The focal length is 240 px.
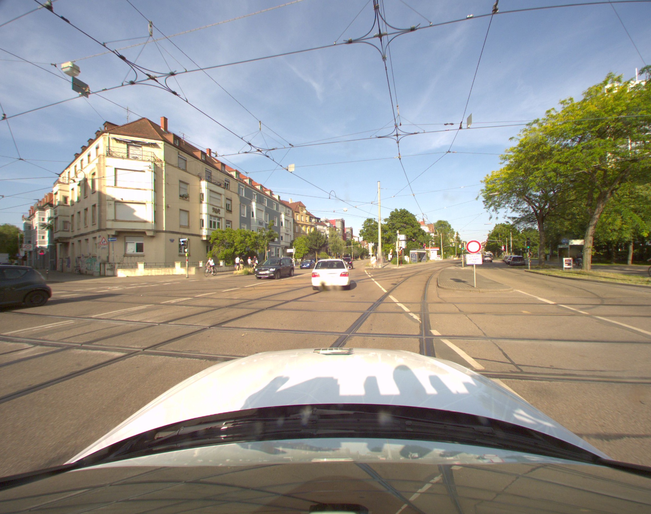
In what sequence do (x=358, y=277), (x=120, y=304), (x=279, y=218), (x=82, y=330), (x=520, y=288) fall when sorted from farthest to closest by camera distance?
1. (x=279, y=218)
2. (x=358, y=277)
3. (x=520, y=288)
4. (x=120, y=304)
5. (x=82, y=330)

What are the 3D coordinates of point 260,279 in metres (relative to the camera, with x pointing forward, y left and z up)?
(18.79, 5.34, -1.80)

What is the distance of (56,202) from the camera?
3337cm

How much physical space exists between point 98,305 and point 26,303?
2.10m

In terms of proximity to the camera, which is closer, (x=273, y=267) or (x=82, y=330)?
(x=82, y=330)

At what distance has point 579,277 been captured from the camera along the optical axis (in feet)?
51.2

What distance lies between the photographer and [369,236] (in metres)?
55.2

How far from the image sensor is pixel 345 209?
32662 millimetres

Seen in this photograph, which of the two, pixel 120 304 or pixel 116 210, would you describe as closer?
pixel 120 304

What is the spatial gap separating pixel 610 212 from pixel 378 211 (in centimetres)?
2001

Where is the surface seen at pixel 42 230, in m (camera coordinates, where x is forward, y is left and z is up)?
(42.40, 50.03, 4.32)

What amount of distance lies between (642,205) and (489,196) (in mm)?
14612

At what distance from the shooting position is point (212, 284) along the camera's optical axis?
14839 mm

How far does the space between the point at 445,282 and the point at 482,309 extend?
6.85 metres

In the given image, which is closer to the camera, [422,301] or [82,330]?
[82,330]

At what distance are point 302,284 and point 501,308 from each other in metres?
9.86

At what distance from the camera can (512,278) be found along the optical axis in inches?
664

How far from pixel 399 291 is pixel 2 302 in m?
13.7

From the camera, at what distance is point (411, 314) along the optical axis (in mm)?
6431

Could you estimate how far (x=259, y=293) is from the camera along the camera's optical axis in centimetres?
1099

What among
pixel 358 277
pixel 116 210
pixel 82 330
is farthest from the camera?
pixel 116 210

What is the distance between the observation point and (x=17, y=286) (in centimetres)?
790

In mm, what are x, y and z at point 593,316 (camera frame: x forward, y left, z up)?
(6003, -6493, -1489)
